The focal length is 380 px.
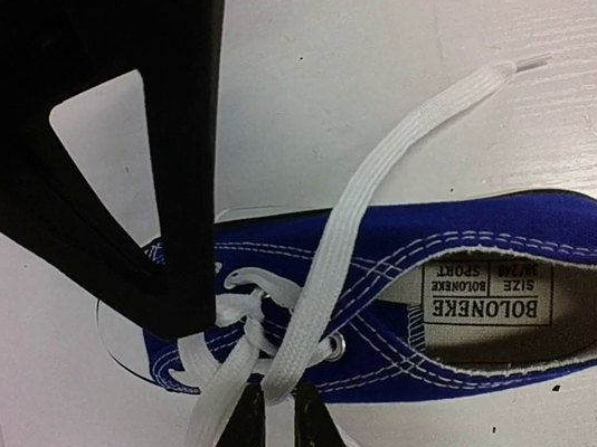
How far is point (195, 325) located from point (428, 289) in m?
0.091

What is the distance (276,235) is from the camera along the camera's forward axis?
137mm

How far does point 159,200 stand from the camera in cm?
6.2

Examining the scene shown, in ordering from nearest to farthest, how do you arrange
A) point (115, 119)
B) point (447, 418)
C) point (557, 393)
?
point (557, 393) < point (447, 418) < point (115, 119)

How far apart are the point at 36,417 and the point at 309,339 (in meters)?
0.387

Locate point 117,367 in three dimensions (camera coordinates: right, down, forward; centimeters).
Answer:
(-12.6, 10.3, 23.5)

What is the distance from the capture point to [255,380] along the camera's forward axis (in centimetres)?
10.2

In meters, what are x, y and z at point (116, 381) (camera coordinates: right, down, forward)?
(-0.128, 0.115, 0.236)

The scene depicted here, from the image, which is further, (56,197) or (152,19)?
(56,197)

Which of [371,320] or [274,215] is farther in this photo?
[274,215]

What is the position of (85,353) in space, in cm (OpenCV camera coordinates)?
(-16.5, 10.4, 25.4)

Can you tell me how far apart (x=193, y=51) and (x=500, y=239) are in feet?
0.268

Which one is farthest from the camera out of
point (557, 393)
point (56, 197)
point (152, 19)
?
point (557, 393)

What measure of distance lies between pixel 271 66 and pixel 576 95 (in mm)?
152

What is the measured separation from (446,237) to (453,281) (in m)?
0.048

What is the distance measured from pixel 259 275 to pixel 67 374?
0.854ft

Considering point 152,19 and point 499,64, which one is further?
point 499,64

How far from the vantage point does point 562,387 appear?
0.123 metres

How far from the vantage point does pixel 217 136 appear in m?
0.204

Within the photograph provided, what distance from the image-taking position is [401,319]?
0.137 meters

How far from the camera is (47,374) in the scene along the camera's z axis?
28.5cm

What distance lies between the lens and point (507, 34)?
0.456 ft

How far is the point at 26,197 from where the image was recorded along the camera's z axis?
0.190ft
